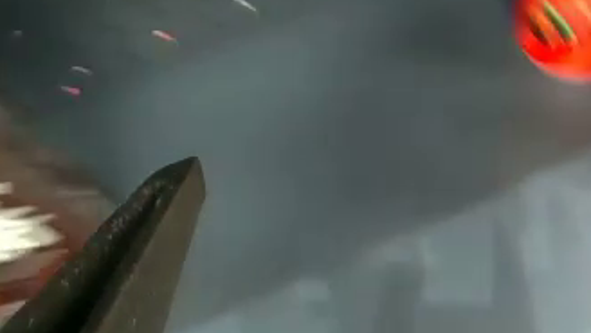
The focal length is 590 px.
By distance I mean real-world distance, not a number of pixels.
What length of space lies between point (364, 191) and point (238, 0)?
0.14 m

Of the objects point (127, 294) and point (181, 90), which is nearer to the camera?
point (127, 294)

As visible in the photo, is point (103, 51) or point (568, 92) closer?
point (568, 92)

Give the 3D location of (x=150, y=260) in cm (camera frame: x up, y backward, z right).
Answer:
(-1.6, -10.5, -2.4)

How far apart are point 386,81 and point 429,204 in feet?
0.28

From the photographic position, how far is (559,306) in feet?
0.87

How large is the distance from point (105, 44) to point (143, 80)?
3.3cm

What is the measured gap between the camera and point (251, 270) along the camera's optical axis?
314mm

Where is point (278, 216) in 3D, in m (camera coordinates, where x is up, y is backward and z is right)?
(-0.028, -0.325, -0.008)

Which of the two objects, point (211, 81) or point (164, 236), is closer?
point (164, 236)

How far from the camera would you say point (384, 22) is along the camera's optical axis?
14.65 inches

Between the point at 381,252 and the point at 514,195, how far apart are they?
77 millimetres

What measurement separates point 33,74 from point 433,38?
0.768 feet

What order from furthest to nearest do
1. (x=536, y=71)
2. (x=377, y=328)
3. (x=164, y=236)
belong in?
(x=536, y=71)
(x=377, y=328)
(x=164, y=236)

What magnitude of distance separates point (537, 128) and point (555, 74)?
3.8 centimetres

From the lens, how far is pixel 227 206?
1.102ft

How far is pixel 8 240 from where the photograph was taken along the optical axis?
0.921 ft

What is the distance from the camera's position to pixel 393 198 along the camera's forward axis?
0.31m

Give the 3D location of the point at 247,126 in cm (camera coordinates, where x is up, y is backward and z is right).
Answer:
(2.3, -35.8, -2.6)

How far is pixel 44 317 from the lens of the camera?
0.289 ft

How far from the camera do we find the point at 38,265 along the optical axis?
0.30m

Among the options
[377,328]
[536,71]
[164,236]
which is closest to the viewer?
[164,236]

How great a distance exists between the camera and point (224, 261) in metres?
0.32
